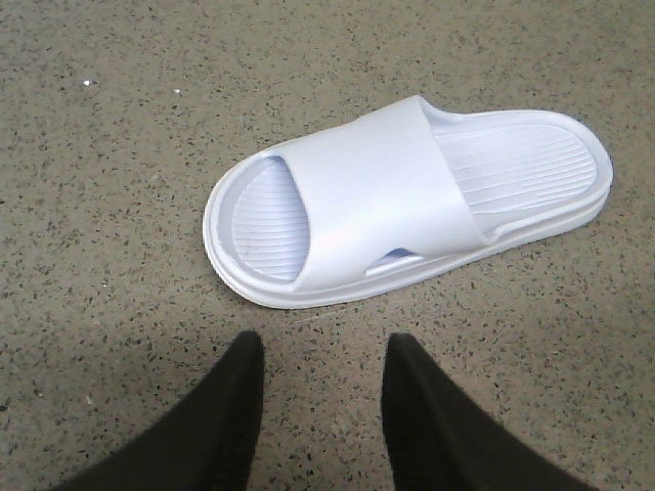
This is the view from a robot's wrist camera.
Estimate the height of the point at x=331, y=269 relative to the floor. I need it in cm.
It's 3.4 cm up.

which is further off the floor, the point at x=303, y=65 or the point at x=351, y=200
The point at x=351, y=200 is higher.

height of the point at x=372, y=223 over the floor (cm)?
Its height is 4.6 cm.

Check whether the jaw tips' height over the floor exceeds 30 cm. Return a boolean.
false

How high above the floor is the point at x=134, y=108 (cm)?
Its height is 0.0 cm.

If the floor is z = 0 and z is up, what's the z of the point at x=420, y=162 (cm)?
Its height is 5.6 cm.

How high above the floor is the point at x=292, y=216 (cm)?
It's 2.2 cm up.

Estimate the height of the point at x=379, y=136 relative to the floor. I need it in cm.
It's 5.0 cm up.

